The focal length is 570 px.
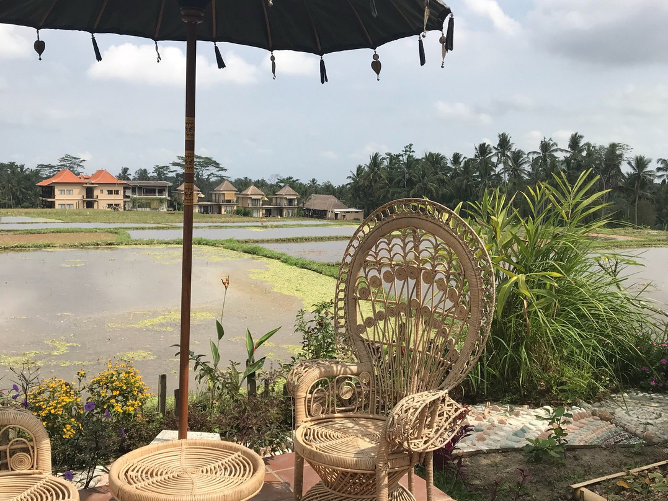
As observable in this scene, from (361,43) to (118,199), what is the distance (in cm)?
4732

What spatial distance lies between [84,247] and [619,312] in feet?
52.7

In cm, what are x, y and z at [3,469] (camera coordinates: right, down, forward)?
(-108, 72, 186)

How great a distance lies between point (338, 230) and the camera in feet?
86.2

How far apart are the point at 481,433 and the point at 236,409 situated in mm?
1286

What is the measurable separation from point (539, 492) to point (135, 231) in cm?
2214

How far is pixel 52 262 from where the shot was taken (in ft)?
45.1

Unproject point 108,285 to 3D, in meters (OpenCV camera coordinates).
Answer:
(-4.25, 0.66, 10.73)

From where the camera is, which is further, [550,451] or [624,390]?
[624,390]

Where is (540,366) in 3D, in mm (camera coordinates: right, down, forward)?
(1266, 713, 3485)

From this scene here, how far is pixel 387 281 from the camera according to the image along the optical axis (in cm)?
228

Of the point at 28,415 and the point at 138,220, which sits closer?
the point at 28,415

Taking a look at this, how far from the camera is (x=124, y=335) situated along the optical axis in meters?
7.00

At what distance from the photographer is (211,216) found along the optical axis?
1538 inches

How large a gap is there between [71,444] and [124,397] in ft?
0.97

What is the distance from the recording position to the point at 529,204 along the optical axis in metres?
3.65

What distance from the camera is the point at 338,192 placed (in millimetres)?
49313

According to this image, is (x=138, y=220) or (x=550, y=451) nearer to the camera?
(x=550, y=451)

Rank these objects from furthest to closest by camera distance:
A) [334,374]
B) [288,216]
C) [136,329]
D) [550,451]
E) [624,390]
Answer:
[288,216], [136,329], [624,390], [550,451], [334,374]

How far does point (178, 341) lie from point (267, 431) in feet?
14.3

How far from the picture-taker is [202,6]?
194cm

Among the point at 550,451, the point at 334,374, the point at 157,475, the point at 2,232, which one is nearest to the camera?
the point at 157,475

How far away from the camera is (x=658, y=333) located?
3976 millimetres
